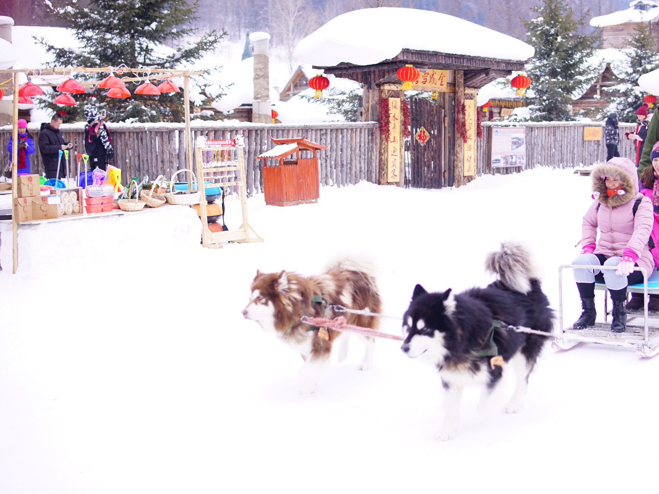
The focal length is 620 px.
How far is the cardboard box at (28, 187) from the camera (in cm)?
659.4
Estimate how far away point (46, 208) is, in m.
6.68
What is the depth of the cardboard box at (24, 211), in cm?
650.4
